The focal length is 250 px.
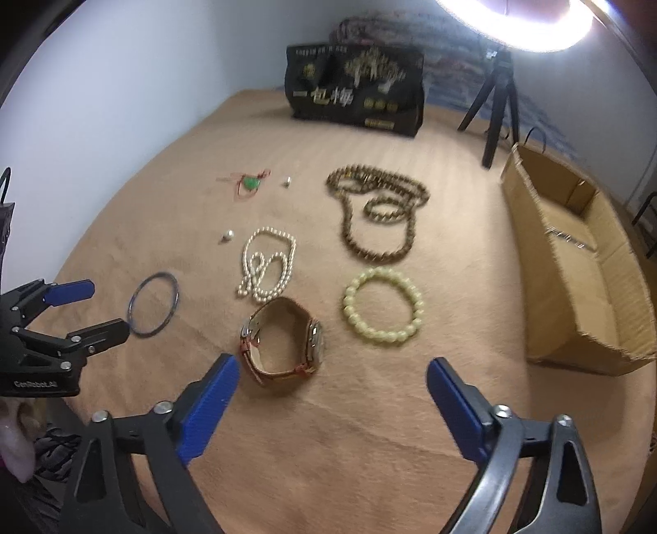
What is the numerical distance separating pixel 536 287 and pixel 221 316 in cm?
25.8

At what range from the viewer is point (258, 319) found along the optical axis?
177 mm

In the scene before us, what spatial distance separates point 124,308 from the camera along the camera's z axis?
0.666ft

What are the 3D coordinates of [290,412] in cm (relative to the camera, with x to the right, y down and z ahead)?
(-2.7, 8.3, 15.0)

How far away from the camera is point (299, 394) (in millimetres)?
156

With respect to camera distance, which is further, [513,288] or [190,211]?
[190,211]

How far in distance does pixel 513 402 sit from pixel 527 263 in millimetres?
121

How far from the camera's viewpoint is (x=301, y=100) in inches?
13.91

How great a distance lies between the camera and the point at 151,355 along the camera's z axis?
0.176 m

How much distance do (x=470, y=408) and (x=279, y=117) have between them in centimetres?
50.9

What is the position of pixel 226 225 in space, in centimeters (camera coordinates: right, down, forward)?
(-10.9, -6.3, 24.4)

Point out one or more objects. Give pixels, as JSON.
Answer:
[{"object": "cardboard box", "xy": [575, 263]}]

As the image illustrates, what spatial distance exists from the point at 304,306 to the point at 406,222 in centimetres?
12.4

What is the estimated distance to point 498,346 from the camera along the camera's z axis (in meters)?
0.159

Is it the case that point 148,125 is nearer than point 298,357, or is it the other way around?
point 298,357

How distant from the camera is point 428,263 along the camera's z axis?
20.2 cm

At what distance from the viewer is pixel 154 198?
0.295 meters

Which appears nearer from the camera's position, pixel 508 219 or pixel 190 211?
pixel 508 219
